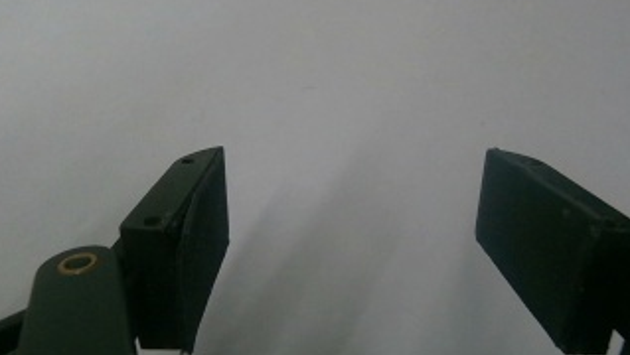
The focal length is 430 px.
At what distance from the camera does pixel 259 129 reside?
14.6 centimetres

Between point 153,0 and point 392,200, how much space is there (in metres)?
0.118

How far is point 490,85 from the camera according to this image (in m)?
0.168

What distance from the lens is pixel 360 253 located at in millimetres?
131

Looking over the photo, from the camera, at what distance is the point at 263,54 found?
16.0 centimetres

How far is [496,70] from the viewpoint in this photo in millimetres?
172

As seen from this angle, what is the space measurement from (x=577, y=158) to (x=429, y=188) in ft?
0.200

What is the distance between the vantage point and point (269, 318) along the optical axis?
0.120 m

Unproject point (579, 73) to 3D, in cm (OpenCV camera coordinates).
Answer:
(11.0, -4.3, 17.8)

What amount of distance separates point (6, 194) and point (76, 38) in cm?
6.1

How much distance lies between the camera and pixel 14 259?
118mm

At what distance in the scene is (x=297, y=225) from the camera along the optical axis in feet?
0.435

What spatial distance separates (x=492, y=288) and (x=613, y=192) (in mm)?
64

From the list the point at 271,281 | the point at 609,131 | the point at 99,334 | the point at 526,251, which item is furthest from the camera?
the point at 609,131

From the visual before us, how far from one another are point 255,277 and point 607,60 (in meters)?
0.174

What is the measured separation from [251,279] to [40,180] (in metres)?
0.071

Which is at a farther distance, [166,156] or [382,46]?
[382,46]

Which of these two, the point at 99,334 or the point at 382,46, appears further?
the point at 382,46

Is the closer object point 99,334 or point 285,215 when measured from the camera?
point 99,334

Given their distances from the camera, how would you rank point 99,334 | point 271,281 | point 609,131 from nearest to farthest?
1. point 99,334
2. point 271,281
3. point 609,131

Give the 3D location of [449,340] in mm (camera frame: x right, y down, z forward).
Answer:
(38, 47, 123)

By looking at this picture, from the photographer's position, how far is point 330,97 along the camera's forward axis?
15.5cm

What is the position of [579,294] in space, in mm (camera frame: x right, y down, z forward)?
(44, 20, 72)
